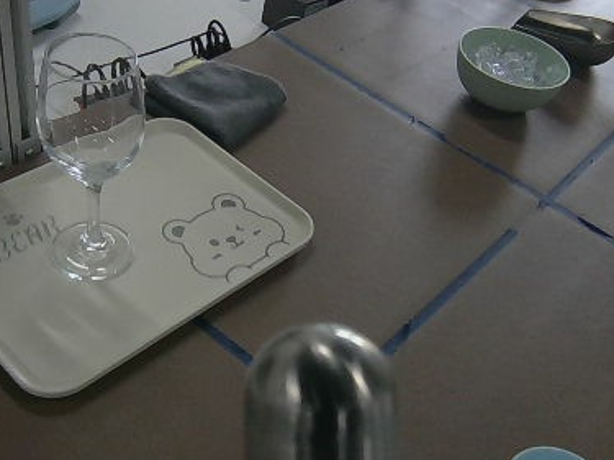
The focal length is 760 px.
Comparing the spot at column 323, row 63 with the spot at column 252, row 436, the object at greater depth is the spot at column 323, row 63.
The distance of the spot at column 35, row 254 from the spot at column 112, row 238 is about 66 mm.
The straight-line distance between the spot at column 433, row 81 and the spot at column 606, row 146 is 220 mm.
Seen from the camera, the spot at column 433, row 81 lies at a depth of 963 mm.
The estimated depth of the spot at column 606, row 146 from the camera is 930 mm.
